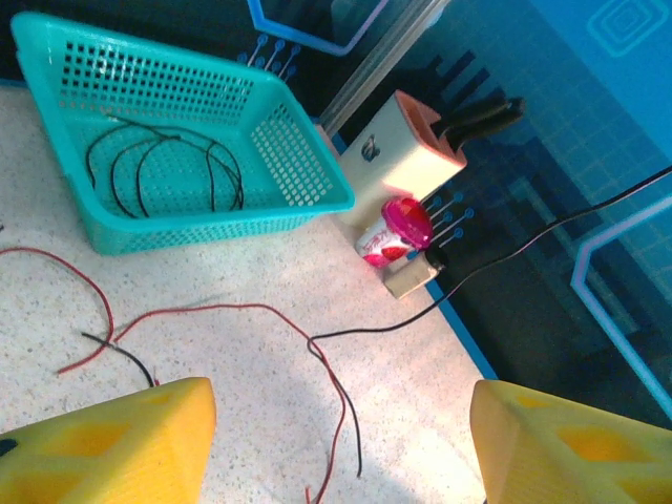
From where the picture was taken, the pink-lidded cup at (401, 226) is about 24.6 inches away.
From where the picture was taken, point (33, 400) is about 12.6 inches away.
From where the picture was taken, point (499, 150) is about 27.8 inches away.
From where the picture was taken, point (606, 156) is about 24.1 inches away.
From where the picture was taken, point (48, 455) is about 2.4 inches away.
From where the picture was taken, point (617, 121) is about 23.4 inches away.
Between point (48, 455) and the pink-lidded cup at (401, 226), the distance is 23.0 inches.
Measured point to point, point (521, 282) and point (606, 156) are 9.5 inches apart.
